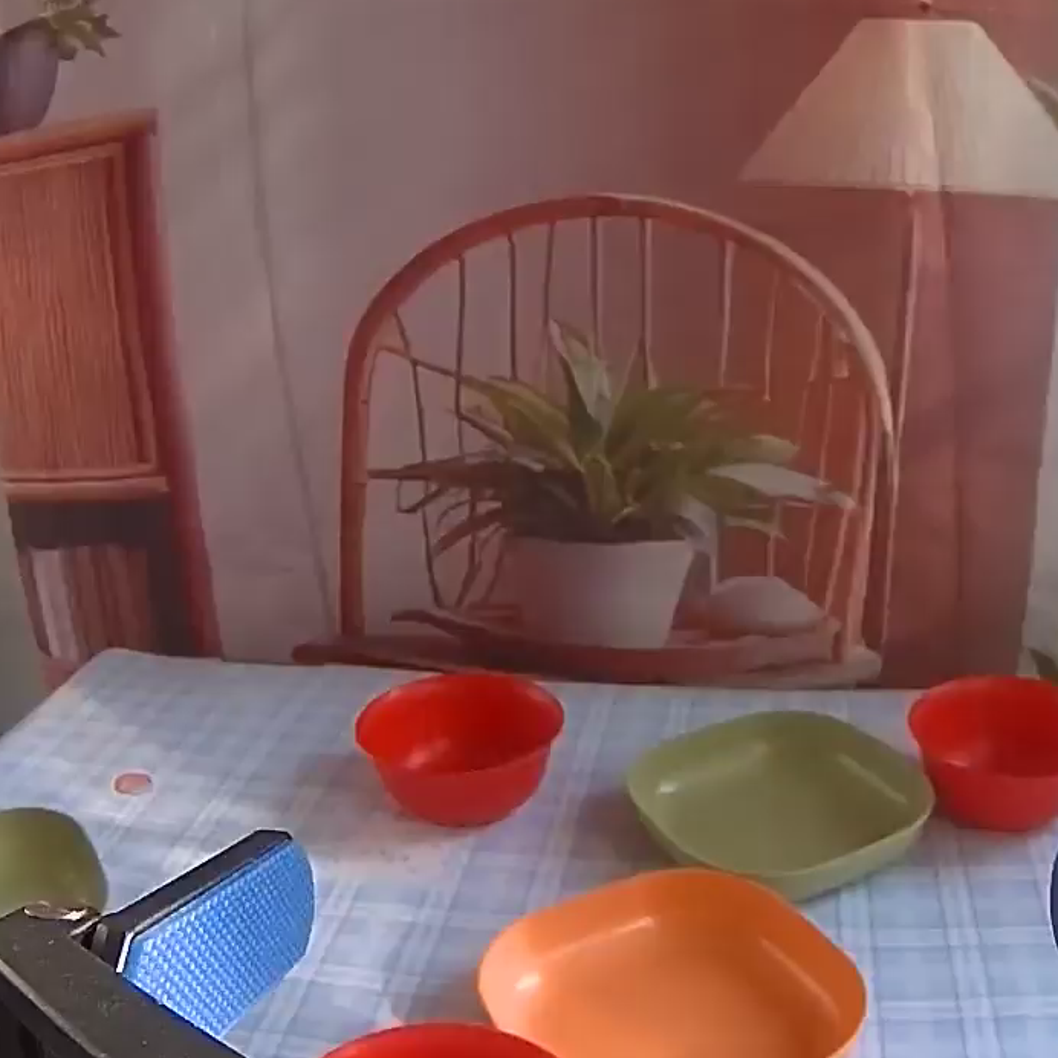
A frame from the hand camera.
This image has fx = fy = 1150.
Prompt: To reach the red bowl located at (x=474, y=780), which vertical direction in the picture must the orange plate located at (x=687, y=994) travel?
Response: Up

Prompt: Horizontal position check: is the green plate located at (x=789, y=800) right or left of the red bowl located at (x=474, y=780) in the image?
Response: Right

Prompt: Does the red bowl located at (x=474, y=780) measure more than 200 mm in width? True or false?
Response: False

